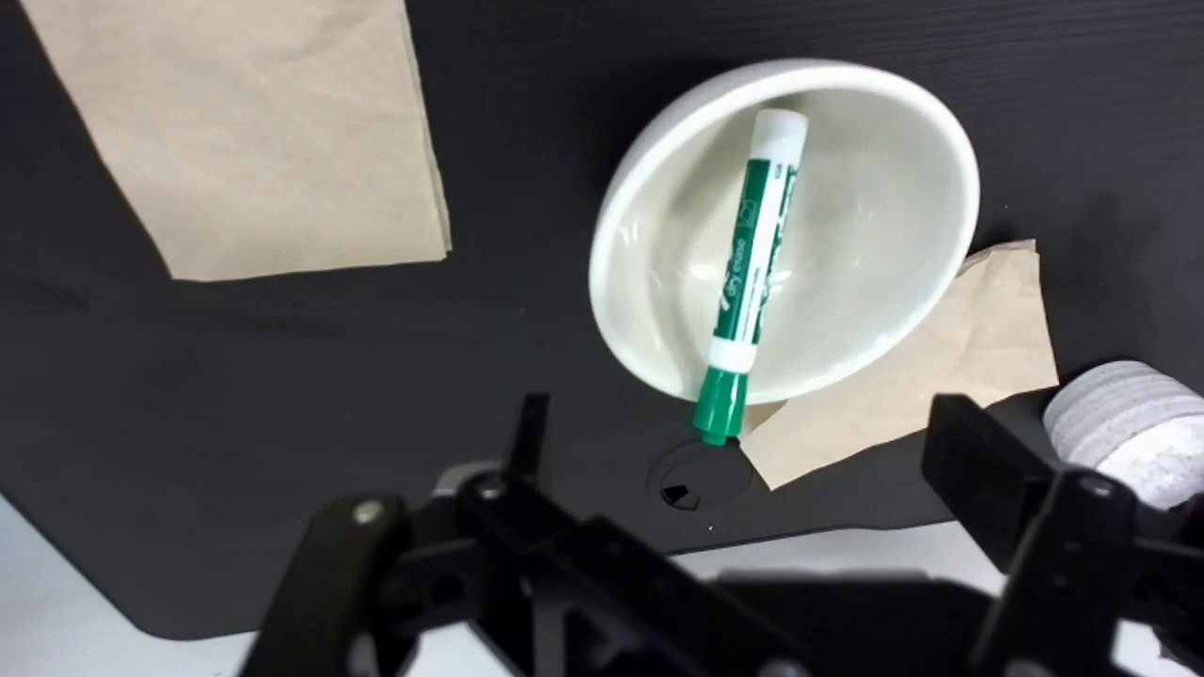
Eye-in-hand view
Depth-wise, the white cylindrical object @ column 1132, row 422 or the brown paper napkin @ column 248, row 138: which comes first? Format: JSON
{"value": "brown paper napkin"}
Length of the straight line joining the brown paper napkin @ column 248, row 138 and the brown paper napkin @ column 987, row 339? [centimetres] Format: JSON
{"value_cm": 33.5}
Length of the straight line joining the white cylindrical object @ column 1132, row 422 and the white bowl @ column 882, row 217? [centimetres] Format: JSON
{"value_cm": 21.1}
